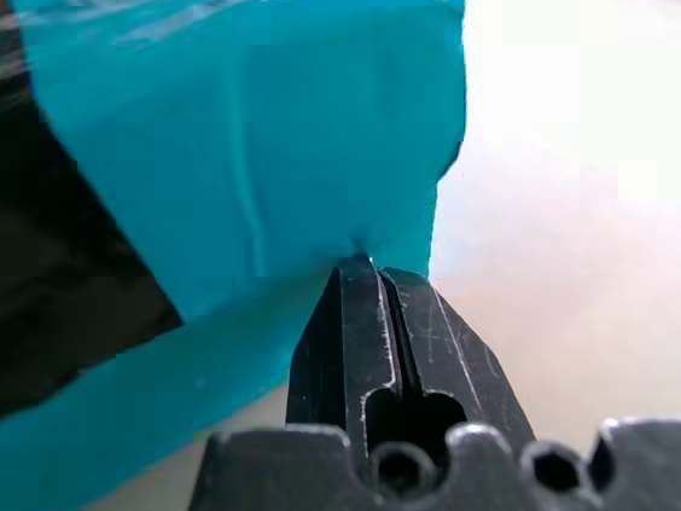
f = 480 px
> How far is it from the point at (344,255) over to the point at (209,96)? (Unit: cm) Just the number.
4.0
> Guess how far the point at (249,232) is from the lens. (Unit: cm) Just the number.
7.9
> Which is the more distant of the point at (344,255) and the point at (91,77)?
point at (344,255)
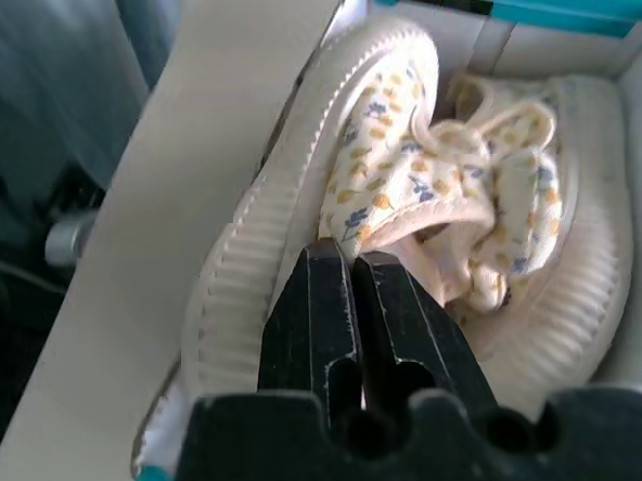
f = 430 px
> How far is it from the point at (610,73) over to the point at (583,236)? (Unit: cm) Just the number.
9.2
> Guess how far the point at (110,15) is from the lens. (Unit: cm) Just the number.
45.6
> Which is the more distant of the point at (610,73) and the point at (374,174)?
point at (610,73)
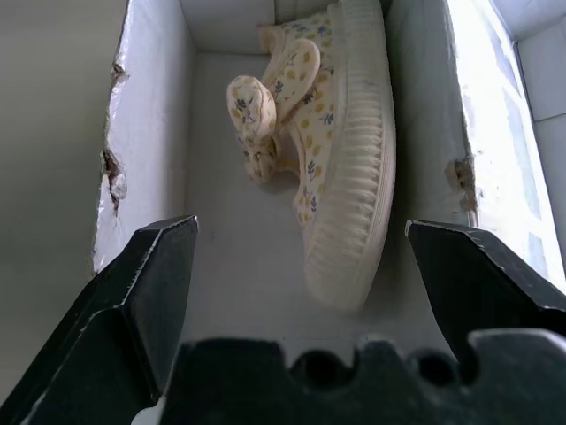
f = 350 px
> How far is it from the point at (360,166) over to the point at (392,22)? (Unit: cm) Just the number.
9.5
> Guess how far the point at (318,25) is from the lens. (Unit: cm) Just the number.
18.0
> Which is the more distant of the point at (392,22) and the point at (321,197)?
point at (392,22)
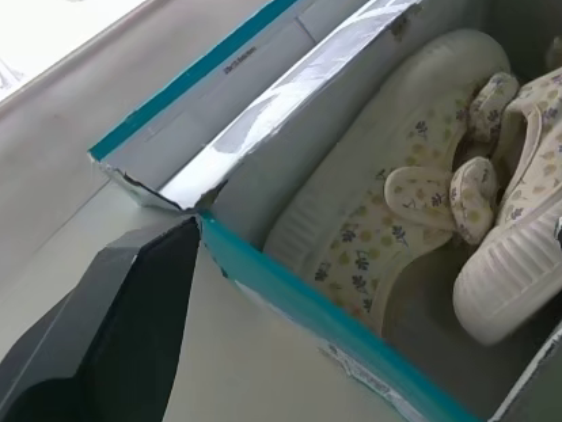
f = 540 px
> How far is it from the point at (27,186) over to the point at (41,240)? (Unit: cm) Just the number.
4.3
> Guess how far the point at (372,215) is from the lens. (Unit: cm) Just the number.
23.0
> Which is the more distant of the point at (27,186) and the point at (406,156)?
point at (27,186)
